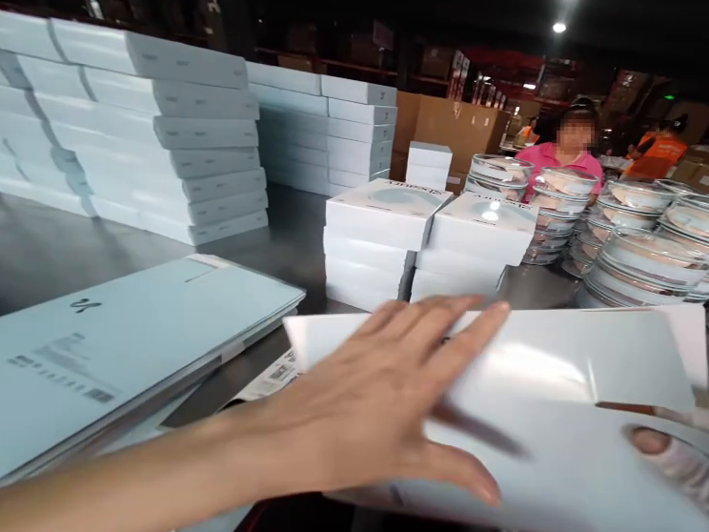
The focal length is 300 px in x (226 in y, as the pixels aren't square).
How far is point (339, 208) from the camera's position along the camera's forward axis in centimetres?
42.8

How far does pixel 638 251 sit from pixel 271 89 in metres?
1.103

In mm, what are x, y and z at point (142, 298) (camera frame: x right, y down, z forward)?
(-253, 50, 520)

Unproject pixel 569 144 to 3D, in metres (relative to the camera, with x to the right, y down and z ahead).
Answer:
(0.800, -0.622, 0.929)

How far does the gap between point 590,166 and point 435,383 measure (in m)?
1.463

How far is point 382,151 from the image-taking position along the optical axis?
99.6cm

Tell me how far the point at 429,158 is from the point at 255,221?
1.814ft

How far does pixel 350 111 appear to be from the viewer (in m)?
0.876

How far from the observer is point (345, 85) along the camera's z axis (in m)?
0.829

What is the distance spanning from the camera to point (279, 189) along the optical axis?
1.281m

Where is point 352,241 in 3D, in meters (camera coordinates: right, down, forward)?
(0.000, -0.048, 0.470)

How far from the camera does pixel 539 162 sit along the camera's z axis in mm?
1115

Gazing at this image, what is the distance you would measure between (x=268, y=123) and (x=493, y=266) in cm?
102.1

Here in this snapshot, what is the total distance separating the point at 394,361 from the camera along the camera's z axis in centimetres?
17.8

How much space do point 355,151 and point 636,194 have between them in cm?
81.4

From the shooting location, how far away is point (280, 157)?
1.174m

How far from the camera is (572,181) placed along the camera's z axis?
54.1 cm
